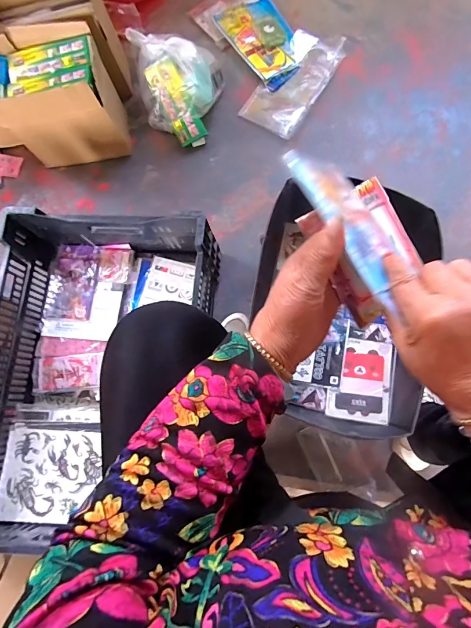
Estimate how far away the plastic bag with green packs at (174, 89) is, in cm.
87.9
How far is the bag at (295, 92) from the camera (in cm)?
95.0
